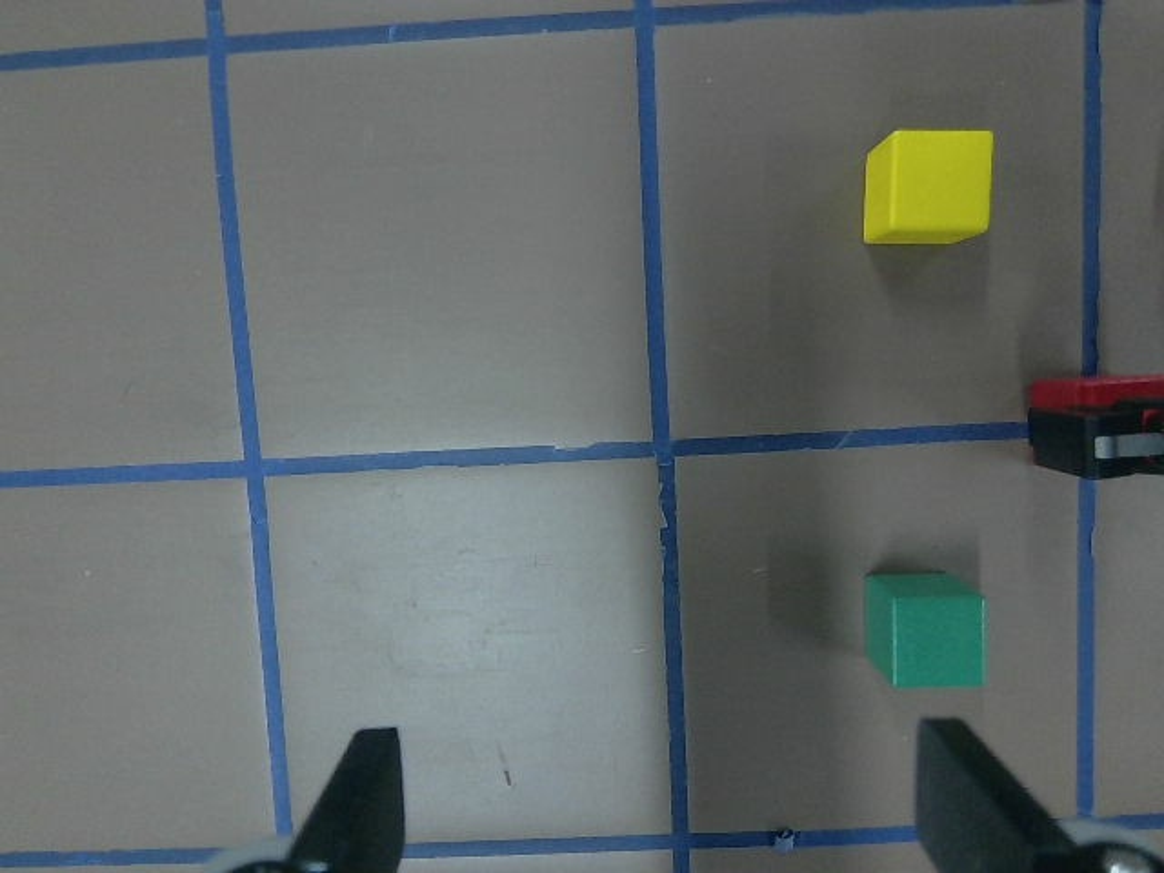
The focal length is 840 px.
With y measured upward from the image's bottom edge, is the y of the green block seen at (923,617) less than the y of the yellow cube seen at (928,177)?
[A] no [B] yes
[B] yes
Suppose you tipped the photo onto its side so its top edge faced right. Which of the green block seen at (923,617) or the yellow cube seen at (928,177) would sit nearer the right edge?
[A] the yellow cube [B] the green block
[A] the yellow cube
